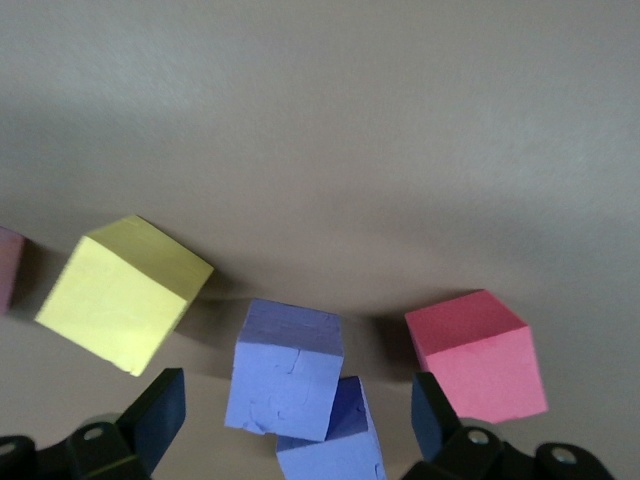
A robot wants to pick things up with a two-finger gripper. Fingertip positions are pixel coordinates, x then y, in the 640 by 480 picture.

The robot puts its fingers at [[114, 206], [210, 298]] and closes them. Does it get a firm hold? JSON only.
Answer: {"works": true}

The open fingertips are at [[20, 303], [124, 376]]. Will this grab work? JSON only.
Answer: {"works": false, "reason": "misses"}

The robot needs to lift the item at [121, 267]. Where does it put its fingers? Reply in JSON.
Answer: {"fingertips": [[92, 228], [170, 350]]}

